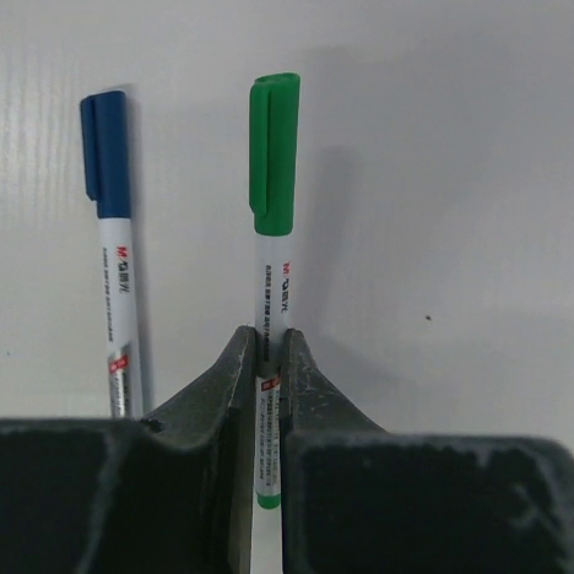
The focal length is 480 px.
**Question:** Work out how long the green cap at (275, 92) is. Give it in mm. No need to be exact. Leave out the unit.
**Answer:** 40

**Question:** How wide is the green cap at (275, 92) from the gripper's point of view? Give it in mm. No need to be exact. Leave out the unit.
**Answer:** 12

